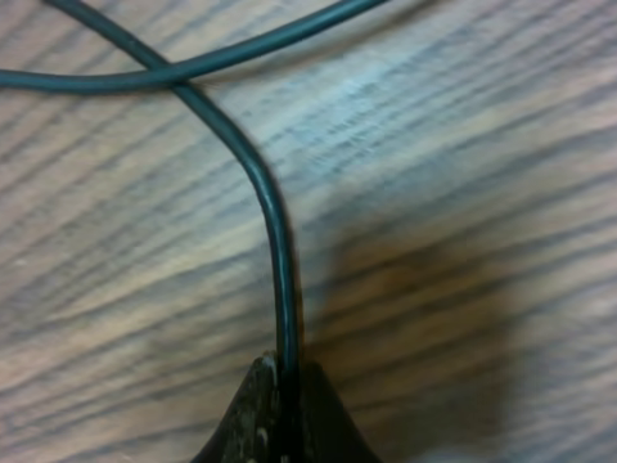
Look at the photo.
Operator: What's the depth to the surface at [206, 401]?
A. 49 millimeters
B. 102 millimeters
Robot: B
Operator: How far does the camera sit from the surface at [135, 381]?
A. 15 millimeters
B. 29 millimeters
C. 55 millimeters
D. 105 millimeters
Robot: D
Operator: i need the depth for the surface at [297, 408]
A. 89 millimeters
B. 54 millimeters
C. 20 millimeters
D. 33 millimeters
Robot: A
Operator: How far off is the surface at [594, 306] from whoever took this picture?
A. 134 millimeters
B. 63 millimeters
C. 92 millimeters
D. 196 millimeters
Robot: C
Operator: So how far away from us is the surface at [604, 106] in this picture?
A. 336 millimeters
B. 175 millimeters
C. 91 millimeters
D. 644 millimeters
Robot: C
